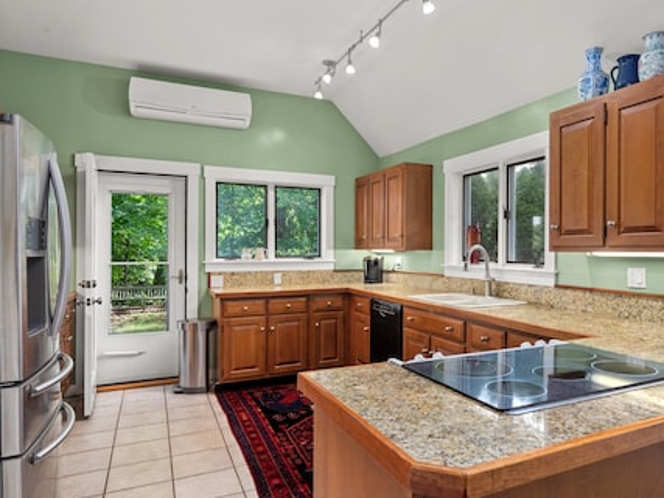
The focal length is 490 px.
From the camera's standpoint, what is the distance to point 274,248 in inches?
215

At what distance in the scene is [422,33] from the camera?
3.68m

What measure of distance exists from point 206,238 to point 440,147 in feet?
8.27

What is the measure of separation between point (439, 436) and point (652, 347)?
4.29 feet

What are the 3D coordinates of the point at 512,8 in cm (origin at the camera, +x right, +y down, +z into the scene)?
(112, -147, 293)

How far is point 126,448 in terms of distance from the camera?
336cm

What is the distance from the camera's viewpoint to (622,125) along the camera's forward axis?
7.33 feet

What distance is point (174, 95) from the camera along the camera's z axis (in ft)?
16.0

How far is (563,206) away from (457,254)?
1815 millimetres

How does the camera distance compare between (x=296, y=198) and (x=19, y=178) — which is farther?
(x=296, y=198)

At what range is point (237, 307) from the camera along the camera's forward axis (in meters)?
4.59

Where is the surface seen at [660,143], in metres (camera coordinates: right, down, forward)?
(1.48, -0.48, 2.04)

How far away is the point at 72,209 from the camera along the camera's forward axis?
466 centimetres

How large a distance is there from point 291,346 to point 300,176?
1893mm

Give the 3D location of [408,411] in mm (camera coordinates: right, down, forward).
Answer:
(186, 392, 1139)

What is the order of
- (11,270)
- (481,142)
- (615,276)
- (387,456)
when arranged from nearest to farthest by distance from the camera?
(387,456)
(11,270)
(615,276)
(481,142)

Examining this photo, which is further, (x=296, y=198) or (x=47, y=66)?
(x=296, y=198)

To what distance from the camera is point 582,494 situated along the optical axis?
3.72 feet

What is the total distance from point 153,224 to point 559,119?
395 centimetres

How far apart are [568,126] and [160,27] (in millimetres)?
3183

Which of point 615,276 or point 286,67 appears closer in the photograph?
point 615,276

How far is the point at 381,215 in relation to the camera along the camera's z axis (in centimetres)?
509

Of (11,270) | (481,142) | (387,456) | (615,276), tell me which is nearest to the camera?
(387,456)
